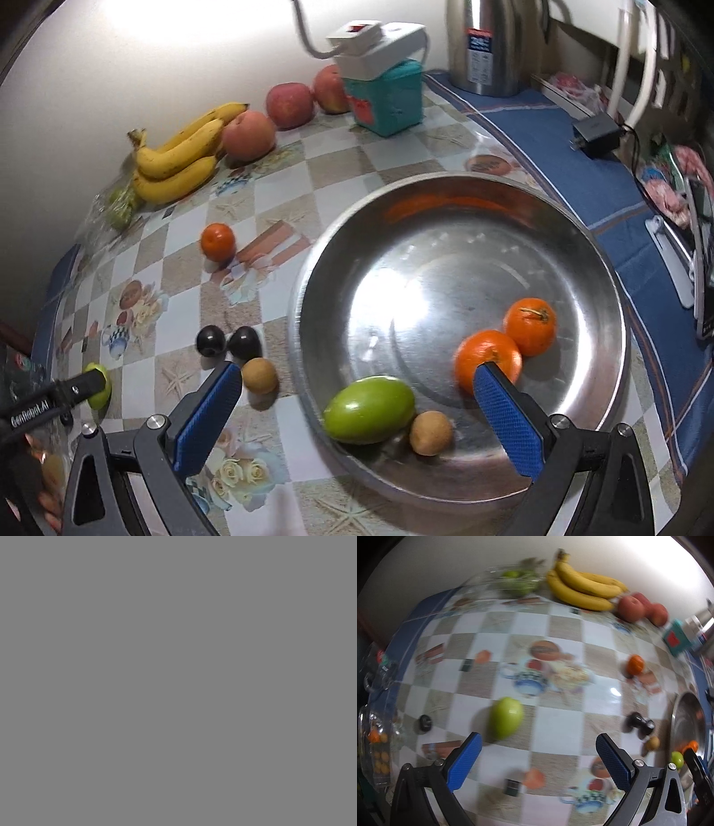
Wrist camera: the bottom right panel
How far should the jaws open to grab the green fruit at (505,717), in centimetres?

Approx. 4.0 cm

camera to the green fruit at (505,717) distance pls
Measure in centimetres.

Approx. 14.9 cm

